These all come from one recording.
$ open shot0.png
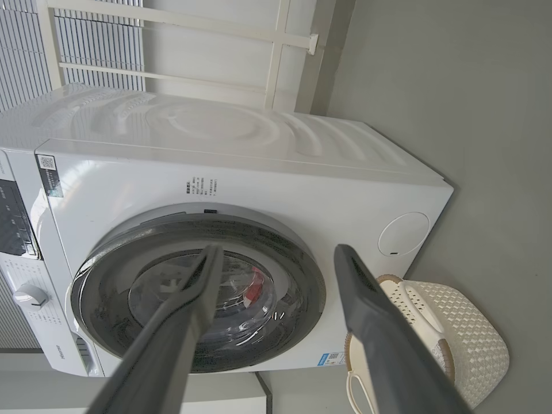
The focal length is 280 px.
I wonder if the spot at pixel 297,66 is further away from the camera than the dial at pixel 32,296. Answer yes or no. yes
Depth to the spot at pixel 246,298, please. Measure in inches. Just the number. 28.1
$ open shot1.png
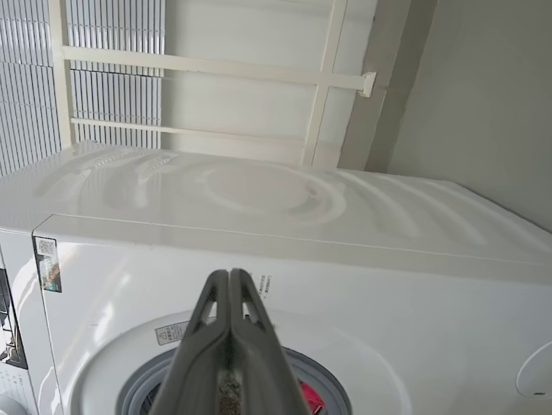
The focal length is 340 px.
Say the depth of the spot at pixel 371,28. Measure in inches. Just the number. 50.8
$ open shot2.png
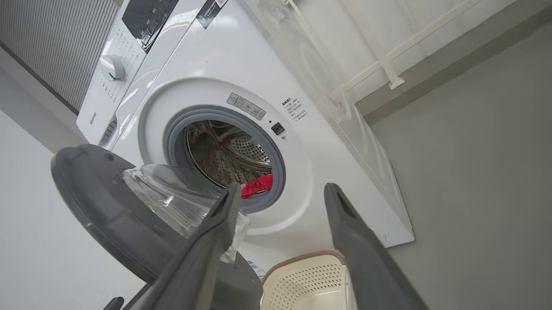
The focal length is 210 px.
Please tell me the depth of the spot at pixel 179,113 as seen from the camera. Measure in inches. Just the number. 19.8
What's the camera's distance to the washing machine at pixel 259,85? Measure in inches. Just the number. 15.8
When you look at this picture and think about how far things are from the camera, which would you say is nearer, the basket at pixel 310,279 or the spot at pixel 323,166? spot at pixel 323,166
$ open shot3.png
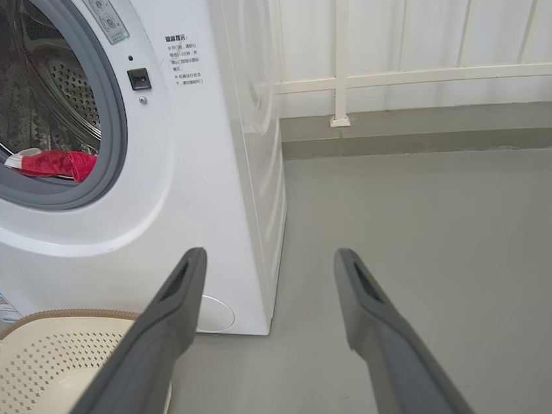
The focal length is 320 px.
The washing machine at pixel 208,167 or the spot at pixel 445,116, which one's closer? washing machine at pixel 208,167
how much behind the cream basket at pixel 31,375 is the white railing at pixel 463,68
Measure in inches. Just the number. 25.7
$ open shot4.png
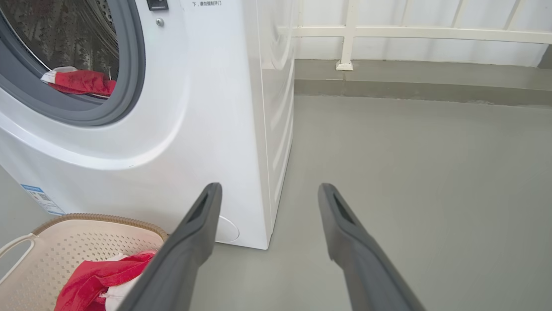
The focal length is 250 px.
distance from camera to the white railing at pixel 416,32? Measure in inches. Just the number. 42.1
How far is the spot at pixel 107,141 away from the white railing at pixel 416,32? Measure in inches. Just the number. 47.4
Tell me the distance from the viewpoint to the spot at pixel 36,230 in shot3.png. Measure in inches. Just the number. 20.1
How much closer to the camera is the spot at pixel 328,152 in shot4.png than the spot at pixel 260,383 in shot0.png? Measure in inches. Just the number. 39.5
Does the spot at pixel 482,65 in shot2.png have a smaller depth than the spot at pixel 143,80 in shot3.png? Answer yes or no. no
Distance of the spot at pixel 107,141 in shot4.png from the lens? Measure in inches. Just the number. 16.0
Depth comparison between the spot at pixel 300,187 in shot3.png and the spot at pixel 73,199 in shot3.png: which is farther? spot at pixel 300,187 in shot3.png
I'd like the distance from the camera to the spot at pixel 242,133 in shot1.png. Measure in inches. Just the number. 51.3
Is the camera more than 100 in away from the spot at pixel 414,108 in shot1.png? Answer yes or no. no
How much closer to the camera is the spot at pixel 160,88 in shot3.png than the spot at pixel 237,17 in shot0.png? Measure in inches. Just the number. 32.4
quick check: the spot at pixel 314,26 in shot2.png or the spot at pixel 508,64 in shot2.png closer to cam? spot at pixel 508,64 in shot2.png
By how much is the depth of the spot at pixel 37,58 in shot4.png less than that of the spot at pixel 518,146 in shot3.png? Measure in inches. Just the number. 28.2
